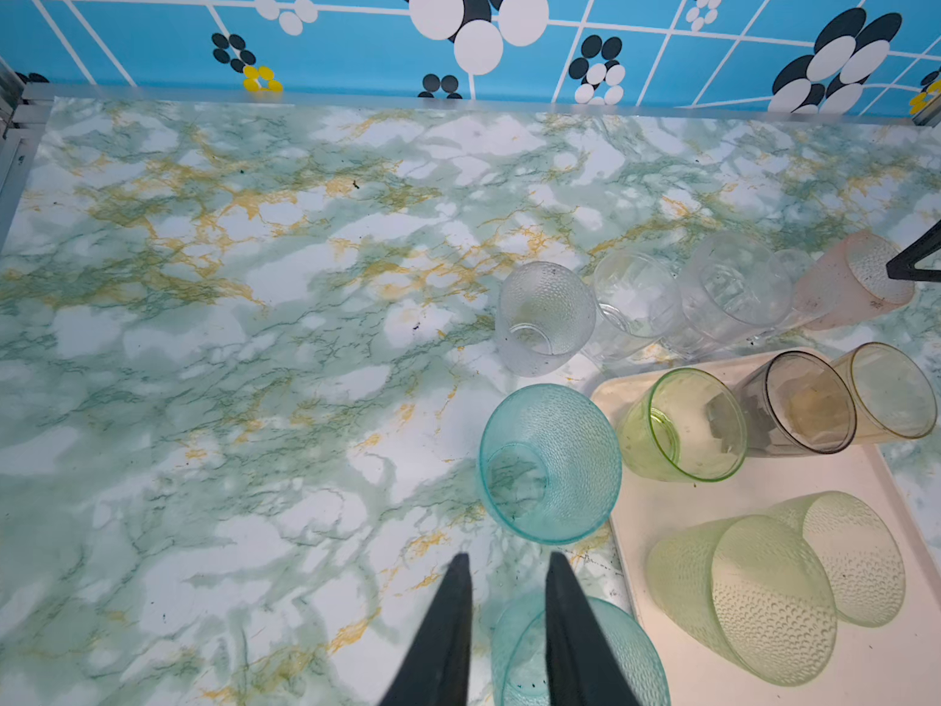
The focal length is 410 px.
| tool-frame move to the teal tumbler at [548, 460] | right 36 millimetres / down 137 millimetres / forward 186 millimetres |
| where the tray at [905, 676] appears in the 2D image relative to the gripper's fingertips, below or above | below |
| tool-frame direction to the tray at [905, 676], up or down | down |
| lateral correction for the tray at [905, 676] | right |
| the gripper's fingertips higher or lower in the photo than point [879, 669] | higher |
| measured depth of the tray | 314 millimetres |
